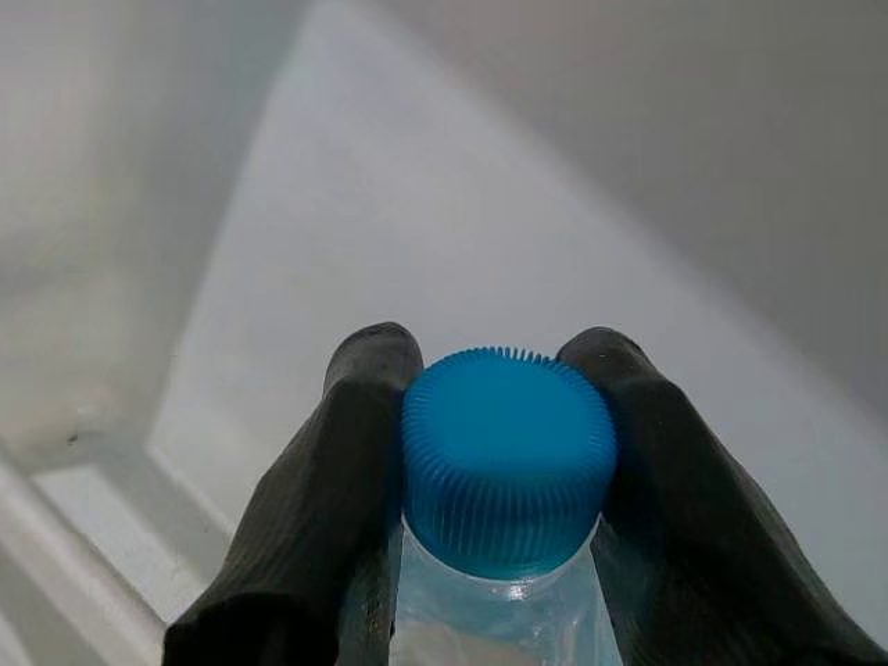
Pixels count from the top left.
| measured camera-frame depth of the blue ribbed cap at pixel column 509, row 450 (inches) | 3 |
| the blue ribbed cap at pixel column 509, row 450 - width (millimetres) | 26 |
